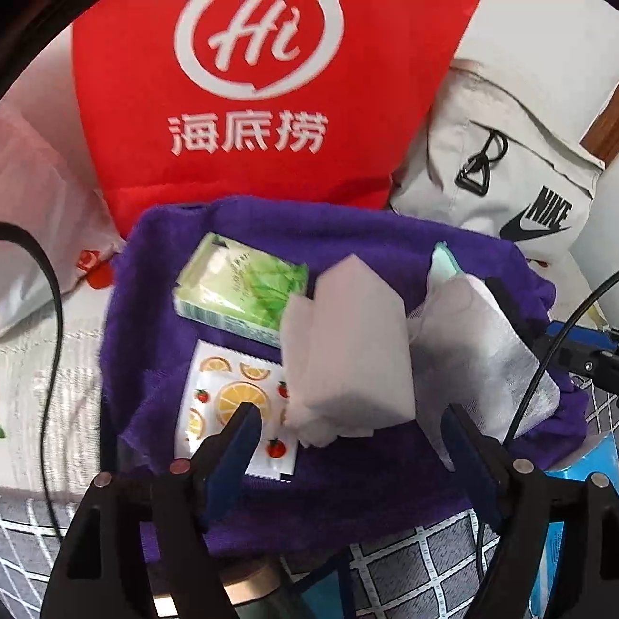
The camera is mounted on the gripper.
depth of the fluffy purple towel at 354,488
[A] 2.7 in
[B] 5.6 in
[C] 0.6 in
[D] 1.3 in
B
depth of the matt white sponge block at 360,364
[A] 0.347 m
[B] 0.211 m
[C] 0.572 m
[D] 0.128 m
D
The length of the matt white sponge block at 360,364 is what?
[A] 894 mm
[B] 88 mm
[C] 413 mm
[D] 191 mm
B
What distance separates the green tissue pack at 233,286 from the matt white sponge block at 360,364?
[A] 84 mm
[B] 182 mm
A
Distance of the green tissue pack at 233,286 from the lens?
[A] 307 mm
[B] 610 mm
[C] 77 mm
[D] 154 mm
D
